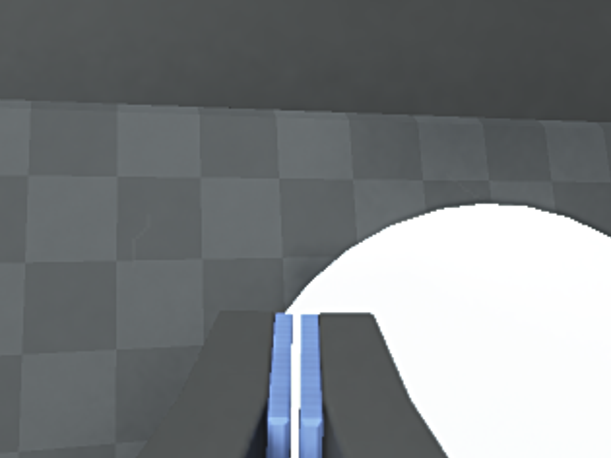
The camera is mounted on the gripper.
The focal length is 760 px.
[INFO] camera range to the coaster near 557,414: 13.1 cm
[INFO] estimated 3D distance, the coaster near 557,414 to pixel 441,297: 2.8 cm
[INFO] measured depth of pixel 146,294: 11.8 cm
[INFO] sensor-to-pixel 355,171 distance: 13.1 cm
